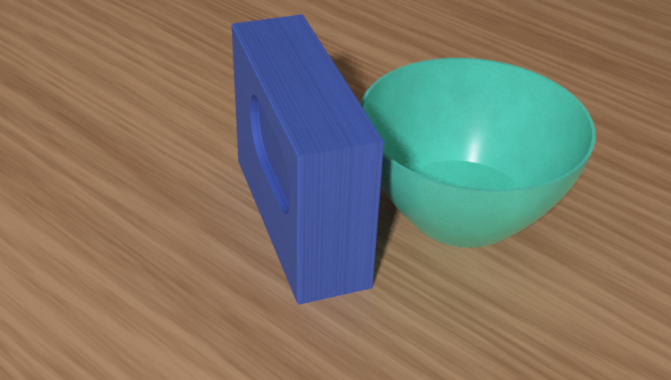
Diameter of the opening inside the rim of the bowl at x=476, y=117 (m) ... 0.107
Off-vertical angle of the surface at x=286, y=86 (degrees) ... 90
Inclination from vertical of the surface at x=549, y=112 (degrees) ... 17
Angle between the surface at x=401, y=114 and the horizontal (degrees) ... 66
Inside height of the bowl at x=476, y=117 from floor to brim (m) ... 0.049
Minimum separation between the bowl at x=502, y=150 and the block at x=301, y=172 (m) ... 0.008
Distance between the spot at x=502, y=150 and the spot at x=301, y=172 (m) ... 0.154
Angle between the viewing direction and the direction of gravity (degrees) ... 51
